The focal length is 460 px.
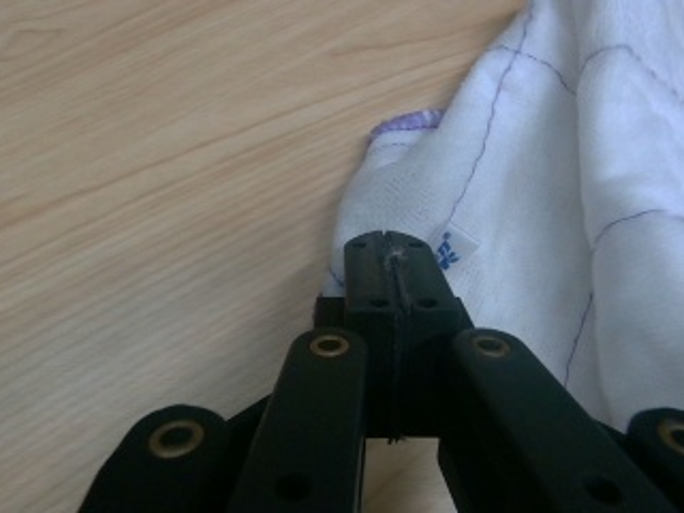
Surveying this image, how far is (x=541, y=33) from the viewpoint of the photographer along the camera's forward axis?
5.34 inches

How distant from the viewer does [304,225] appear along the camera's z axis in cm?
12.0

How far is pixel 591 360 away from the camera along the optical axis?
0.094 metres

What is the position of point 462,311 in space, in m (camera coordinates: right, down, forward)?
(0.021, 0.009, 0.081)

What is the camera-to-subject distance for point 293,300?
112 millimetres

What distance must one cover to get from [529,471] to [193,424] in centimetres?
4.1

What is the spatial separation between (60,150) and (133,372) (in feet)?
0.223

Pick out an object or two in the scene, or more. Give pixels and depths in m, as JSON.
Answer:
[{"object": "small white tag", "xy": [447, 249], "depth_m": 0.101}, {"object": "cloth", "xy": [635, 193], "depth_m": 0.102}]

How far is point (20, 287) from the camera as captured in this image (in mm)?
111

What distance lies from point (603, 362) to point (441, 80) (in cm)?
9.2

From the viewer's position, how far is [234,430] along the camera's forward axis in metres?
0.062

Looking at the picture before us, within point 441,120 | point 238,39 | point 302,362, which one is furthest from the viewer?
point 238,39

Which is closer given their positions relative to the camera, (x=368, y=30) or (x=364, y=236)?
(x=364, y=236)

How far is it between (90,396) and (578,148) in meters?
0.130

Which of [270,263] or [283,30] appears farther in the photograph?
[283,30]

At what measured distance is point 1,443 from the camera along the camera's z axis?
3.83 inches

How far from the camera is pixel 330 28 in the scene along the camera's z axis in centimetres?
14.9

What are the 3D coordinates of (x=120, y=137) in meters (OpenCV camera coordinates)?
(-0.063, -0.034, 0.130)
